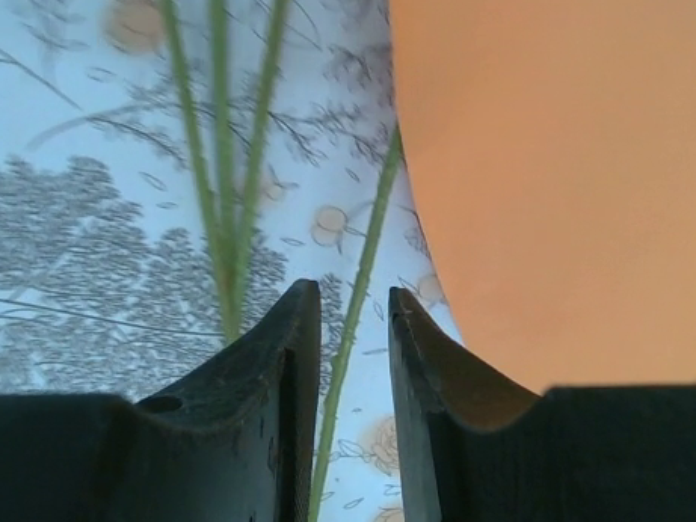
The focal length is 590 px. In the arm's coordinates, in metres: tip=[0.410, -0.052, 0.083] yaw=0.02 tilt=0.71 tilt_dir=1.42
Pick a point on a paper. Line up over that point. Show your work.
Paper: pixel (616, 23)
Going straight down, the gripper lands at: (327, 240)
Offset right in the image ≈ 0.104 m
Offset up in the image ≈ 0.077 m
Image right, in the arm's axes = (cos(yaw), sin(yaw)) = (cos(0.02), sin(0.02)) = (1.000, 0.020)
Image up, in the arm's axes = (-sin(yaw), cos(yaw)) = (-0.020, 1.000)
Move = offset right × image right + offset up × image up = 0.104 × (1.000, 0.020) + 0.077 × (-0.020, 1.000) = (0.102, 0.079) m
Target = tip + move = (0.410, -0.052) + (0.102, 0.079) = (0.512, 0.027) m
Distance to move = √(0.102² + 0.079²) = 0.129 m
Lined up already (within 0.02 m)? 0.129 ≥ 0.02, so no
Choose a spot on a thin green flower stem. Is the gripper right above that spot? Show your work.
Thin green flower stem: pixel (200, 174)
Going straight down, the gripper lands at: (327, 240)
Offset right in the image ≈ -0.045 m
Offset up in the image ≈ 0.025 m
Image right, in the arm's axes = (cos(yaw), sin(yaw)) = (cos(0.02), sin(0.02)) = (1.000, 0.020)
Image up, in the arm's axes = (-sin(yaw), cos(yaw)) = (-0.020, 1.000)
Move = offset right × image right + offset up × image up = -0.045 × (1.000, 0.020) + 0.025 × (-0.020, 1.000) = (-0.045, 0.024) m
Target = tip + move = (0.410, -0.052) + (-0.045, 0.024) = (0.365, -0.028) m
Distance to move = √((-0.045)² + 0.024²) = 0.051 m
Lined up (within 0.02 m)? 0.051 ≥ 0.02, so no
